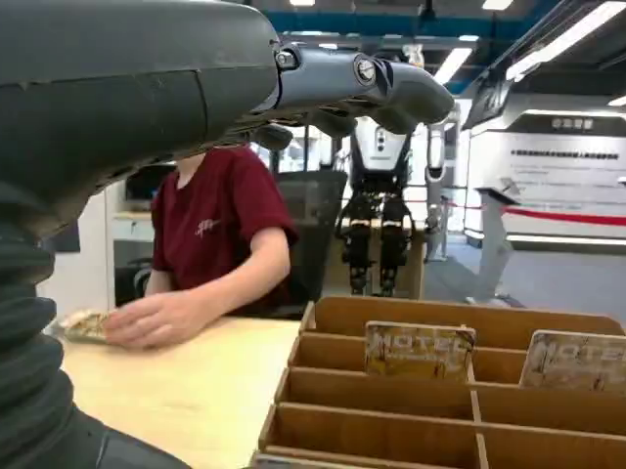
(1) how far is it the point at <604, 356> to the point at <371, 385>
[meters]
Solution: 0.113 meters
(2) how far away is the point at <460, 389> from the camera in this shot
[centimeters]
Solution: 20.6 centimeters
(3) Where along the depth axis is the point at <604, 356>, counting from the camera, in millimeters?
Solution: 183 millimeters
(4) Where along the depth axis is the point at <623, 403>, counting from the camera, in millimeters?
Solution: 189 millimeters
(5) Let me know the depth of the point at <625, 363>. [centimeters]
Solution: 18.3 centimeters
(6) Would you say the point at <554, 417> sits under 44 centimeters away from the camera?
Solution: yes
